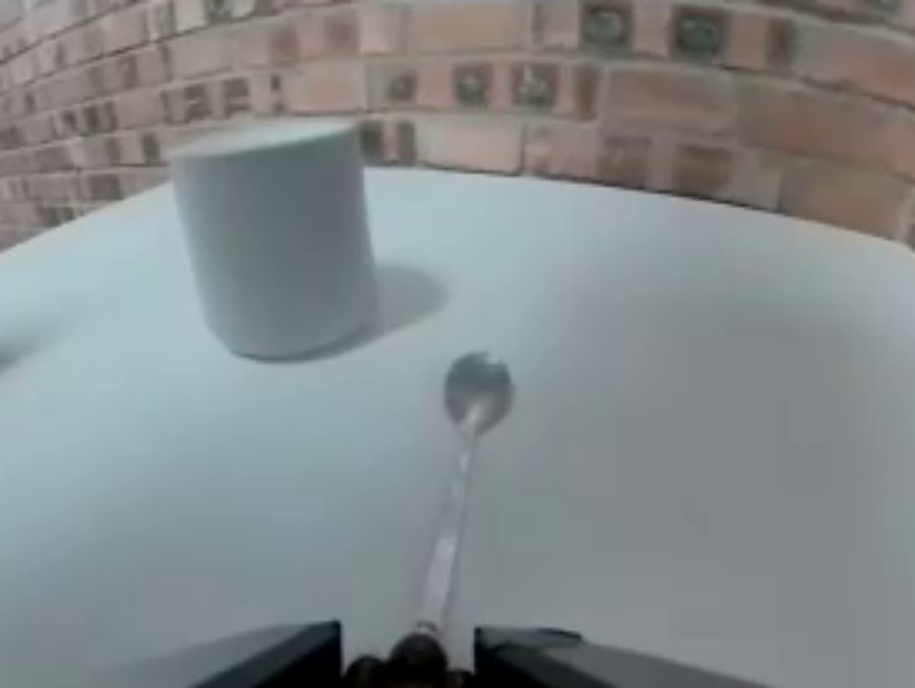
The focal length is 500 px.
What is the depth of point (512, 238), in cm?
34.6
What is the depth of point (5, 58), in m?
0.756
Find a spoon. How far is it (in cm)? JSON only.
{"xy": [475, 392], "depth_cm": 20.4}
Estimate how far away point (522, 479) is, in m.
0.167
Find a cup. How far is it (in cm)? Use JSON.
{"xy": [265, 198], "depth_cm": 18.2}
